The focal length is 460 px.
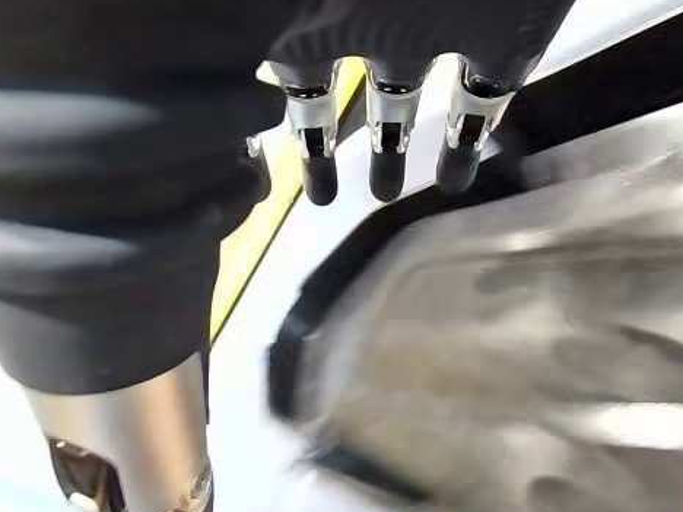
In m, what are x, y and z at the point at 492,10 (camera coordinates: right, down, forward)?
(0.024, -0.039, 0.073)

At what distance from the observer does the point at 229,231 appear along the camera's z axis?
0.211 feet

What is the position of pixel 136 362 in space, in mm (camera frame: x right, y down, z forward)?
(-28, 15, 64)

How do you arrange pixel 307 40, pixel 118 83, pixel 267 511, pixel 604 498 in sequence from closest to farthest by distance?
pixel 118 83
pixel 307 40
pixel 604 498
pixel 267 511

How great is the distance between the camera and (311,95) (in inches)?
5.38

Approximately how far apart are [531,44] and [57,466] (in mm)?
108

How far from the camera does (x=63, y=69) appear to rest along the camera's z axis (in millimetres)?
45

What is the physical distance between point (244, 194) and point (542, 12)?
2.23 inches

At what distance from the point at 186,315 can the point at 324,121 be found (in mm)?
100

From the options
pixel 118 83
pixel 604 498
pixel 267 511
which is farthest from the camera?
pixel 267 511

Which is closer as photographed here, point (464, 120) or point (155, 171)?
point (155, 171)

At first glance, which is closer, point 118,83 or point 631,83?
point 118,83

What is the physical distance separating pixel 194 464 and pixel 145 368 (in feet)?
0.087

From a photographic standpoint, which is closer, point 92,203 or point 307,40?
point 92,203

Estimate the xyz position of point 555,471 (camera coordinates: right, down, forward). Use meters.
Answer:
(0.068, 0.069, 0.142)

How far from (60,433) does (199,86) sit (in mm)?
55

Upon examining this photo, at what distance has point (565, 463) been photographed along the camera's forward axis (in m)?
0.142

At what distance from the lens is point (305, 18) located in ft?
0.203

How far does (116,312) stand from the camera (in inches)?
2.30

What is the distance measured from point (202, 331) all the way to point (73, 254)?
0.023 metres

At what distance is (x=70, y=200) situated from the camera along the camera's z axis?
50 mm

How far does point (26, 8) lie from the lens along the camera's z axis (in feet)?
0.135

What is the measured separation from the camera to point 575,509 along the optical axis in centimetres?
13.3
